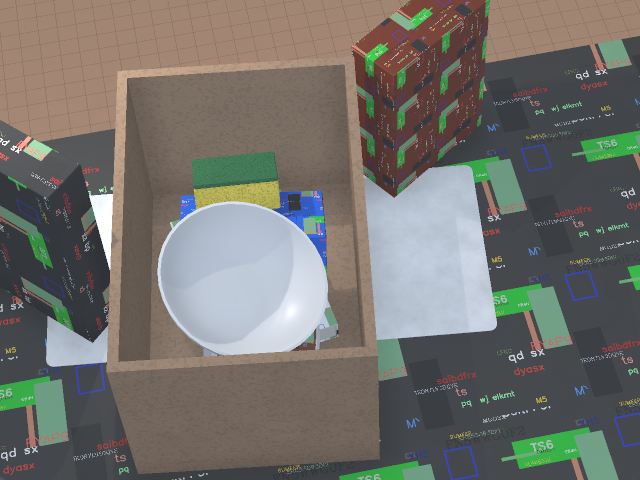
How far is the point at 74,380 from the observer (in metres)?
1.713

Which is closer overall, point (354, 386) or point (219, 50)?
point (354, 386)

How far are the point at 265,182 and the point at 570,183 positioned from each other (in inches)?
16.49

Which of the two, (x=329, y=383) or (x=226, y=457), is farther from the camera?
(x=226, y=457)

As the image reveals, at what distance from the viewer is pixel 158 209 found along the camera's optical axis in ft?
6.033

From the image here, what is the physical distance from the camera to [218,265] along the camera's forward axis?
62.42 inches

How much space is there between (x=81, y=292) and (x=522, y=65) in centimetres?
65.5

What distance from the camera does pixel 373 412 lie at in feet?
5.100

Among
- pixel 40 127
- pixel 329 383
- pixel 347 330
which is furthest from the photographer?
pixel 40 127

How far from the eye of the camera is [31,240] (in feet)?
5.308

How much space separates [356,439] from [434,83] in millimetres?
419

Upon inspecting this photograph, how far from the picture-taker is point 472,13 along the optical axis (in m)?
1.703

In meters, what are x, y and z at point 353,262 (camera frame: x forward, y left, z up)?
(1.784, -0.039, -0.026)

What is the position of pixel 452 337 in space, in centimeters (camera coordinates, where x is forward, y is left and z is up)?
(172.5, -14.9, -11.0)

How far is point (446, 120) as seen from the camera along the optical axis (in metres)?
1.817

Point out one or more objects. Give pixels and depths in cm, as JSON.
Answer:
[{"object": "bowl", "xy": [242, 279], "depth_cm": 158.6}]

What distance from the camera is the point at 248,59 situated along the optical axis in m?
3.072

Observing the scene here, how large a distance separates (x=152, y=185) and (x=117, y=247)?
299mm
